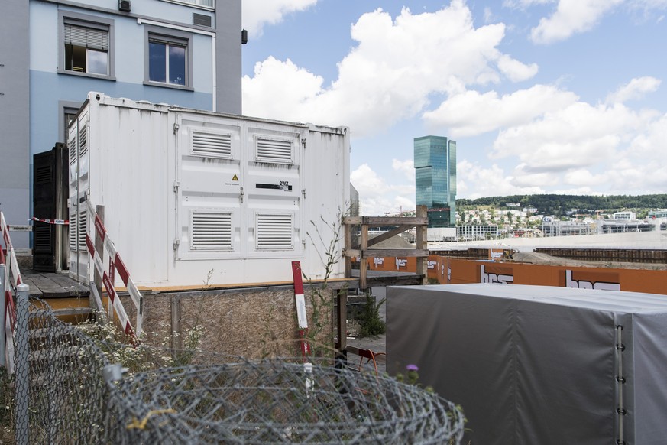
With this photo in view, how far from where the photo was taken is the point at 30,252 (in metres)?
12.3

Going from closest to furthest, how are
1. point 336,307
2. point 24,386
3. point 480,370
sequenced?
point 24,386
point 480,370
point 336,307

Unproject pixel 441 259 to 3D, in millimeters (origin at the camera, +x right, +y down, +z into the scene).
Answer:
(5594, 1911, 25875)

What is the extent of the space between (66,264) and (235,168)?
13.0 feet

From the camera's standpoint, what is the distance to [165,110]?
727 centimetres

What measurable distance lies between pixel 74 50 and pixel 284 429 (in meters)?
15.5

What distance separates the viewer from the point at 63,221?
28.9 ft

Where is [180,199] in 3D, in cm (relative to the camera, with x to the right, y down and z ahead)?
(-223, -34, 732)

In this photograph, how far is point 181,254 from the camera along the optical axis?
7285 millimetres

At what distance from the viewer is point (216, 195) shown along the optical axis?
755 cm

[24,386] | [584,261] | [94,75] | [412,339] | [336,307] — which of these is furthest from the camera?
[584,261]

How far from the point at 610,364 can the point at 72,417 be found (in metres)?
4.21

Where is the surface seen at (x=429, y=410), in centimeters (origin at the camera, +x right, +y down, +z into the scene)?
(35, 68, 182)

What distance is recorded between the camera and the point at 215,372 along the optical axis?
241 centimetres

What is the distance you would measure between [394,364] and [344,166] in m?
3.44

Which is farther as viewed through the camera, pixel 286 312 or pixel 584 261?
pixel 584 261

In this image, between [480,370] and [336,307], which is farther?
[336,307]

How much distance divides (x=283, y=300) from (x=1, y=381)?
3.59 metres

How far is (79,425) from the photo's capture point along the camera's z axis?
2.80m

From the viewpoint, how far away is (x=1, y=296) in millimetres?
4199

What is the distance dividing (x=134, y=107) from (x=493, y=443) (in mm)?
6231

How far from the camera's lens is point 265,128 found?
795cm
